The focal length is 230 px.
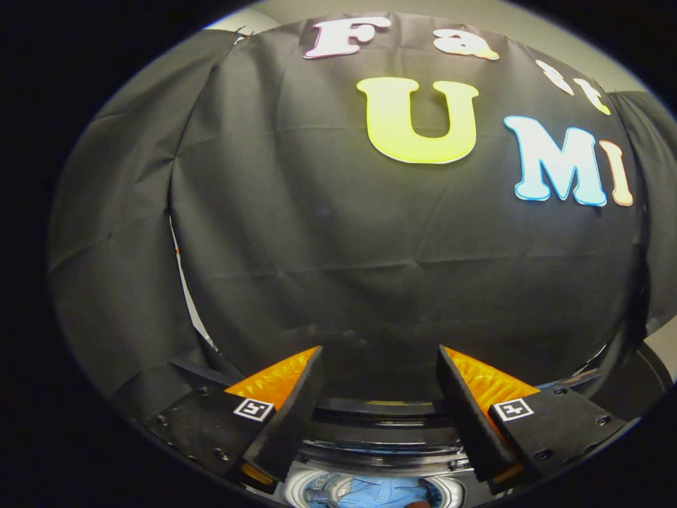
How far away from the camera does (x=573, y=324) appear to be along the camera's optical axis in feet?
1.42

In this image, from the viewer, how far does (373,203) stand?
1.637ft

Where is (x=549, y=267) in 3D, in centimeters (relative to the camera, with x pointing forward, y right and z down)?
(44.2, 57.4, 3.5)

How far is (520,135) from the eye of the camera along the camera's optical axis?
0.39 m

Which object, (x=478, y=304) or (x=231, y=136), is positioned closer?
(x=231, y=136)

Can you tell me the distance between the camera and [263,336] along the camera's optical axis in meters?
0.54

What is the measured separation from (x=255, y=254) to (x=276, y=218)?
0.335ft

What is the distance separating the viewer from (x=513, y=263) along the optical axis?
472mm

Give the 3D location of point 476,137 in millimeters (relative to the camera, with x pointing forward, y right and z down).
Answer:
(433, 323, -347)

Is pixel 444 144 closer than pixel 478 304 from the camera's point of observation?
Yes

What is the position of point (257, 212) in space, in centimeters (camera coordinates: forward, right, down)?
(48.6, -18.2, -10.4)

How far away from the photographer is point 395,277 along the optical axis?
0.53m

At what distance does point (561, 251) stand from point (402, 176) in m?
0.52

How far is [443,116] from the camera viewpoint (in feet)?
1.44

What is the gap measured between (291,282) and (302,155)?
32.9 centimetres

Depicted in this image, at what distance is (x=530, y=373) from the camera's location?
0.51 metres

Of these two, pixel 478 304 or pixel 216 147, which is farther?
pixel 478 304

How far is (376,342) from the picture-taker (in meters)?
0.56

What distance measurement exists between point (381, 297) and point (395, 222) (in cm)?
20.6

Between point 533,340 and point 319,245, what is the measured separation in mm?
731

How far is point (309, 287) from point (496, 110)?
2.397 ft
